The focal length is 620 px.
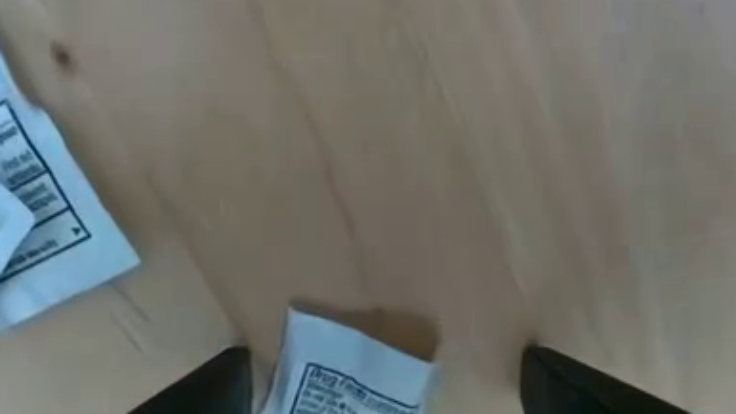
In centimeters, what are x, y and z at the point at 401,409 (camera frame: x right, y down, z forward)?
(0.6, 3.6, 10.9)

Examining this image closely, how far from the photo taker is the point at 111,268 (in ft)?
0.32

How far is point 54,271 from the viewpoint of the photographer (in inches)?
3.78

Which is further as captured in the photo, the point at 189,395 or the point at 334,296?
the point at 334,296

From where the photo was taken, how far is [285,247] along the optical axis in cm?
9.8

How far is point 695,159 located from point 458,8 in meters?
0.04

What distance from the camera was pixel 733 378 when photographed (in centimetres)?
11.1

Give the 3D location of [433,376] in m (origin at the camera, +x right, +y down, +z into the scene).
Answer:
(0.011, 0.030, 0.107)

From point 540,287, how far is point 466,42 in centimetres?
4.1

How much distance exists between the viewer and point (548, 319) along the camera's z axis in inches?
4.13

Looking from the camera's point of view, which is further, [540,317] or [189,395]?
[540,317]

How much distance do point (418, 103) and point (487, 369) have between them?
48mm

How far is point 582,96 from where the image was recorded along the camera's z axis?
9.3cm

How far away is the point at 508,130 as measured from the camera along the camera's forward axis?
9.4 centimetres

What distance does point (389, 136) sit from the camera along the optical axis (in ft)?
0.31

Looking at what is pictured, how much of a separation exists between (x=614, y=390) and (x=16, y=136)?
94 millimetres

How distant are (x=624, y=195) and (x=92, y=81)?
82 millimetres

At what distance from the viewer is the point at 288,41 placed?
0.09 m

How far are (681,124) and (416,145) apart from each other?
3.9cm

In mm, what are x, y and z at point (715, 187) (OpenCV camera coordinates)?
(54, -3, 99)
